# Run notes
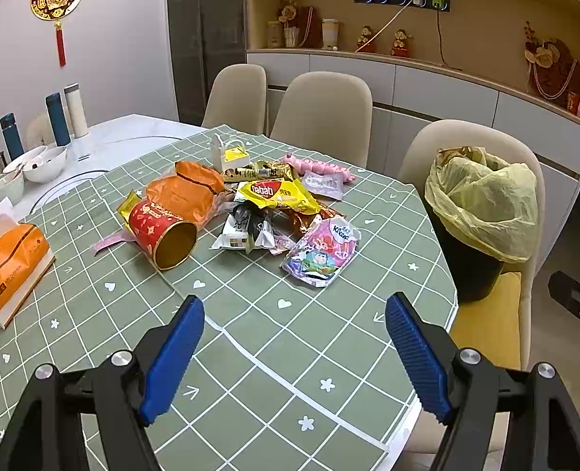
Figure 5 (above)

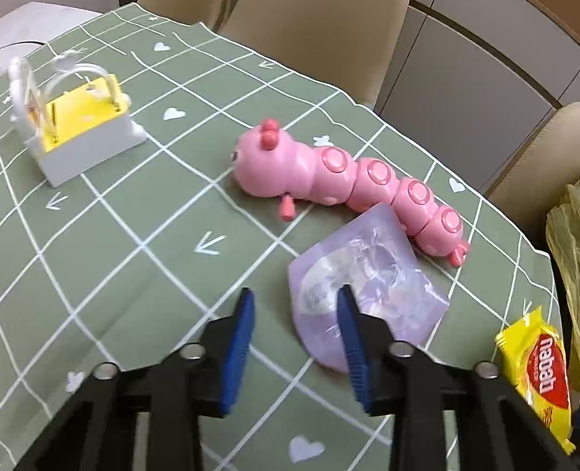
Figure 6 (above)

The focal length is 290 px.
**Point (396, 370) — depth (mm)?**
72 millimeters

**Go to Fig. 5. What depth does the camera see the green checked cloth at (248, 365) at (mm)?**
262 millimeters

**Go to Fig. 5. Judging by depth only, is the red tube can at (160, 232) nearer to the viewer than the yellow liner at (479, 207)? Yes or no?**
Yes

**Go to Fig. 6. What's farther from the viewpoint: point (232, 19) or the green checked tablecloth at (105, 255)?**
Point (232, 19)

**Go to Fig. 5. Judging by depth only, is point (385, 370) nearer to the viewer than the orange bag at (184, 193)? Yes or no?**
Yes

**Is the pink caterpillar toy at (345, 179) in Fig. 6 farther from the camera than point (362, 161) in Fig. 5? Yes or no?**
No

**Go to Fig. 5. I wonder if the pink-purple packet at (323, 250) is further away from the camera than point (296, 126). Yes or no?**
No

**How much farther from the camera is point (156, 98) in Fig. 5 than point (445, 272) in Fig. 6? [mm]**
1728 millimeters

